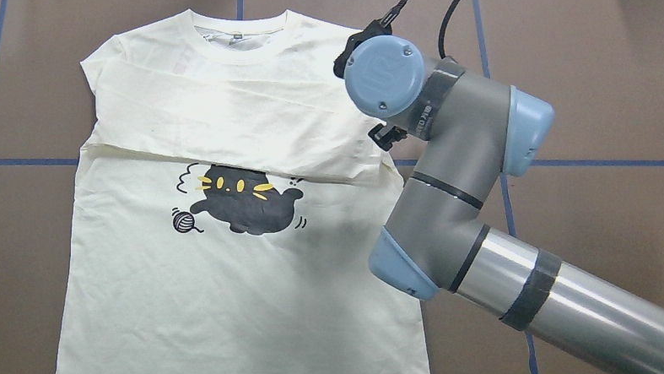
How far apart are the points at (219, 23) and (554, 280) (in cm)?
68.4
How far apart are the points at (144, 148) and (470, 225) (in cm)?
51.4
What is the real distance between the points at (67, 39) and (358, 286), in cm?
62.2
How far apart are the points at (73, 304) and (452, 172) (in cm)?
53.3
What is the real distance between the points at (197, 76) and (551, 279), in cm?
62.0
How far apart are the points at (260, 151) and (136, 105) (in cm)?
21.0
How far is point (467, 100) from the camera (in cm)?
55.0
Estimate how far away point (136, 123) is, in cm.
91.0
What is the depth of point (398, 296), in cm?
82.0
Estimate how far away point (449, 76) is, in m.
0.561
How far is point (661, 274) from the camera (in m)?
0.840
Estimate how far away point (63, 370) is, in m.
0.782
